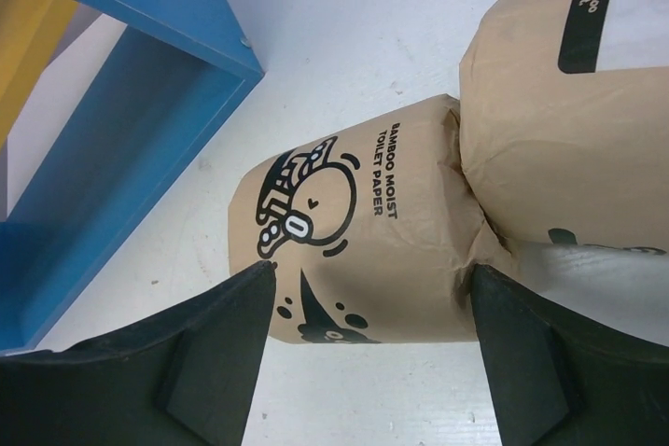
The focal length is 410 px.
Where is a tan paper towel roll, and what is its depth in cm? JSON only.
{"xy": [355, 208], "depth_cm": 15.3}
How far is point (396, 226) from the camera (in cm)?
14.4
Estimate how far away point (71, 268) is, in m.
0.470
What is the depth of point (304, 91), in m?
0.311
